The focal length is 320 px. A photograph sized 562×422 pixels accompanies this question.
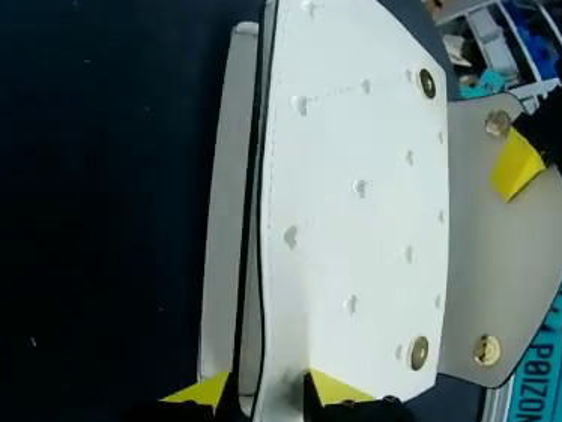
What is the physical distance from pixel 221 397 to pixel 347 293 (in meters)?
0.061

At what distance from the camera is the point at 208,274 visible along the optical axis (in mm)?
134

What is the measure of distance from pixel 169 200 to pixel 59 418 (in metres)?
0.104

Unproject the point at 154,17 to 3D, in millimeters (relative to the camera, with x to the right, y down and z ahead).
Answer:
(-67, -109, 142)

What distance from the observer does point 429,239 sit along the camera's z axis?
153mm

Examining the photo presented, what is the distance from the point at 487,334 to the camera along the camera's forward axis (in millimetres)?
143

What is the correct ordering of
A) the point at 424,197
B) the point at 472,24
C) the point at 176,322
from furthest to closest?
the point at 472,24, the point at 424,197, the point at 176,322

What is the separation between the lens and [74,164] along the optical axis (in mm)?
108

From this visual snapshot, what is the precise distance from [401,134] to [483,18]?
142.03 inches

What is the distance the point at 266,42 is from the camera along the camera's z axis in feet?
0.365

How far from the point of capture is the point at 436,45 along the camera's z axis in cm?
48.2

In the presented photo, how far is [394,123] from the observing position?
0.461 ft

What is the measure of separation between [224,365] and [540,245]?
0.568ft

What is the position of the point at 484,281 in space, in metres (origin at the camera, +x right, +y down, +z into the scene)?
(0.119, 0.037, 0.155)

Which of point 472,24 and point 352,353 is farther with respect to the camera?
point 472,24

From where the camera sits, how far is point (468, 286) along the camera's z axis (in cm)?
16.3

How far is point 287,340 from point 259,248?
1.29 inches

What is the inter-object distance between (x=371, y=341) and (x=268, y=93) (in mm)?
106

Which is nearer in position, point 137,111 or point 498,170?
point 137,111

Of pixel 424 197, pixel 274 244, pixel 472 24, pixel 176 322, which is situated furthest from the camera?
pixel 472 24

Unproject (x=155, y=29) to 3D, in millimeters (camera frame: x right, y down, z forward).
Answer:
(-65, -100, 141)

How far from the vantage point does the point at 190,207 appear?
138 millimetres

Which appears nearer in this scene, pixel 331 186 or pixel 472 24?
pixel 331 186
